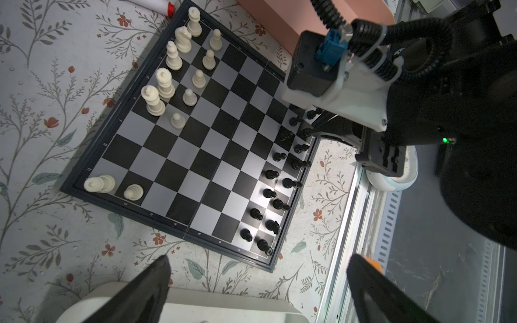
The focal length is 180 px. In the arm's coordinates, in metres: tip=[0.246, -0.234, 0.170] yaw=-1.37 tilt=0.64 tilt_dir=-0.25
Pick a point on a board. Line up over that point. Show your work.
Board: at (198, 167)
Spot straight below the gripper: (222, 217)
Offset right in the image ≈ -0.029 m
Offset up in the image ≈ 0.057 m
Image right, in the arm's axes = (cos(yaw), sin(yaw)) = (cos(-1.37), sin(-1.37)) = (0.199, -0.980)
Image up, in the arm's axes = (-sin(yaw), cos(yaw)) = (0.980, 0.199)
Move = offset right · image right + offset up · image up = -0.029 · (0.199, -0.980) + 0.057 · (0.980, 0.199) = (0.050, 0.040) m
New position = tip + move = (0.246, -0.234) + (0.050, 0.040) = (0.296, -0.194) m
Length of the move = √(0.050² + 0.040²) = 0.064 m
Lined up before moving (within 0.02 m)? 0.064 ≥ 0.02, so no
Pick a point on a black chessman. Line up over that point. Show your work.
Black chessman: at (246, 236)
Spot straight below the gripper: (222, 217)
Offset right in the image ≈ 0.028 m
Offset up in the image ≈ -0.021 m
Image right, in the arm's axes = (cos(yaw), sin(yaw)) = (cos(-1.37), sin(-1.37)) = (0.199, -0.980)
Image up, in the arm's axes = (-sin(yaw), cos(yaw)) = (0.980, 0.199)
Move = offset right · image right + offset up · image up = 0.028 · (0.199, -0.980) + (-0.021) · (0.980, 0.199) = (-0.015, -0.032) m
New position = tip + move = (0.246, -0.234) + (-0.015, -0.032) = (0.231, -0.266) m
Length of the move = √((-0.015)² + (-0.032)²) = 0.035 m
Lined up before moving (within 0.02 m)? 0.035 ≥ 0.02, so no
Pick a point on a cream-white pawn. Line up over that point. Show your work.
Cream-white pawn: at (101, 184)
Spot straight below the gripper: (222, 217)
Offset right in the image ≈ -0.114 m
Offset up in the image ≈ 0.040 m
Image right, in the arm's axes = (cos(yaw), sin(yaw)) = (cos(-1.37), sin(-1.37)) = (0.199, -0.980)
Image up, in the arm's axes = (-sin(yaw), cos(yaw)) = (0.980, 0.199)
Move = offset right · image right + offset up · image up = -0.114 · (0.199, -0.980) + 0.040 · (0.980, 0.199) = (0.017, 0.120) m
New position = tip + move = (0.246, -0.234) + (0.017, 0.120) = (0.263, -0.114) m
Length of the move = √(0.017² + 0.120²) = 0.121 m
Lined up before moving (within 0.02 m)? 0.121 ≥ 0.02, so no
